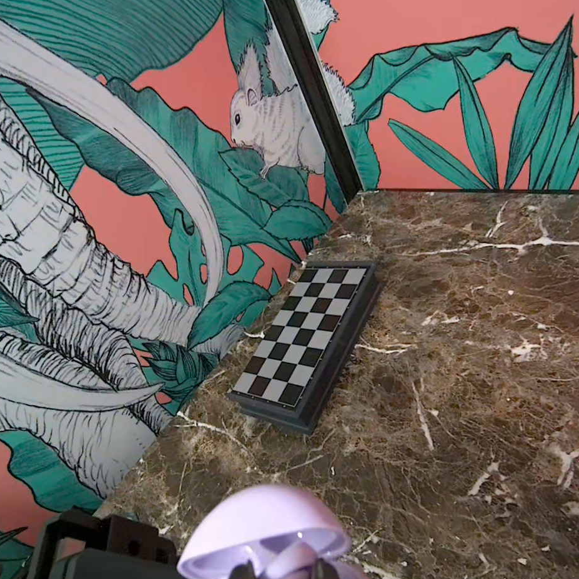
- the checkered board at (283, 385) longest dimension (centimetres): 25.0
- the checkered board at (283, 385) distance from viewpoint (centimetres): 53.3
